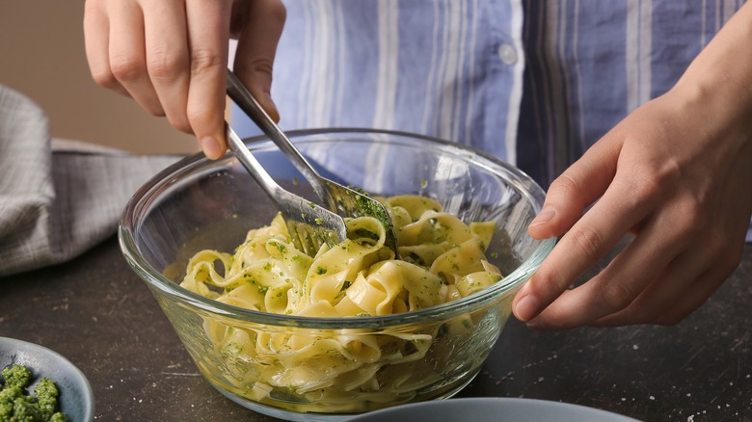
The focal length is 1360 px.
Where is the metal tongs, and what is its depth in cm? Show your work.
Pixel: (325, 189)
Edge pixels: (228, 69), (396, 256)
Span in the image = √((396 - 228)² + (256 - 69)²) = 251 px
True span ≈ 13.5 cm
Depth = focal length · true span / span in the image = 1360 · 13.5 / 251 = 73.1 cm
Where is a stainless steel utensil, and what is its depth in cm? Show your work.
Pixel: (318, 183)
Edge pixels: (228, 87), (397, 250)
Span in the image = √((397 - 228)² + (250 - 87)²) = 235 px
True span ≈ 13.0 cm
Depth = focal length · true span / span in the image = 1360 · 13.0 / 235 = 75.2 cm
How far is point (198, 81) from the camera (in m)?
0.71
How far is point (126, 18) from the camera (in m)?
0.72
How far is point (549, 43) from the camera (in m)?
0.92
